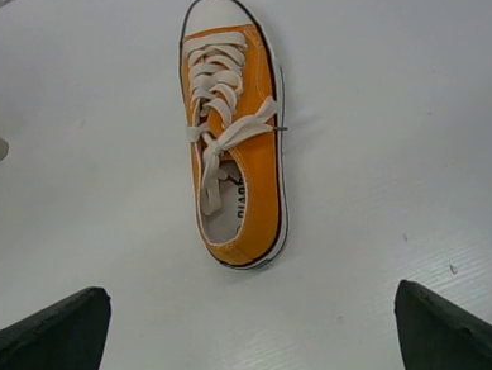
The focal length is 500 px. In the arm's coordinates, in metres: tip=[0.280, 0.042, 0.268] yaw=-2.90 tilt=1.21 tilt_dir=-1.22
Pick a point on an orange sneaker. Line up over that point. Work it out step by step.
Orange sneaker: pixel (230, 70)
Where the gripper would land: (349, 356)
Gap right in the picture ~ -0.072 m
Gap up in the picture ~ 0.217 m
Picture right, in the arm's axes = (cos(yaw), sin(yaw)) = (cos(-2.90), sin(-2.90)) = (-0.971, -0.239)
Picture up, in the arm's axes = (-sin(yaw), cos(yaw)) = (0.239, -0.971)
Move = gap right * picture right + gap up * picture up = -0.072 * (-0.971, -0.239) + 0.217 * (0.239, -0.971) = (0.122, -0.193) m
New position = tip + move = (0.280, 0.042) + (0.122, -0.193) = (0.402, -0.151) m
Length of the move = sqrt(0.122**2 + (-0.193)**2) = 0.228 m
Lined up before moving (within 0.02 m)? 0.228 >= 0.02, so no
